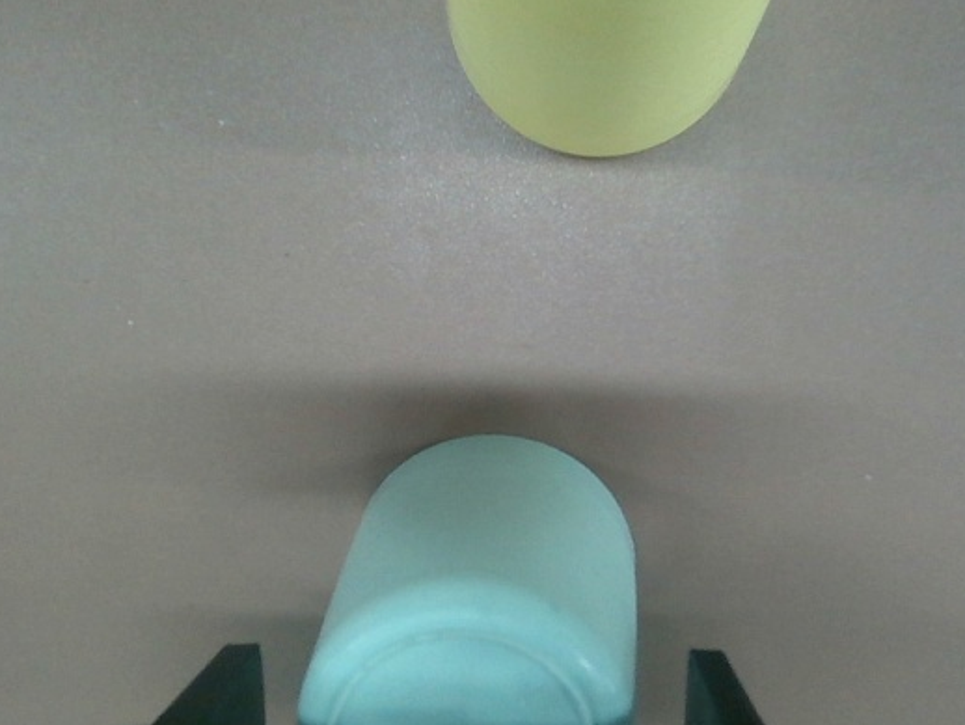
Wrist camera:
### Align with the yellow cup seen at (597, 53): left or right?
Measured against the claw, the yellow cup seen at (597, 53) lies right.

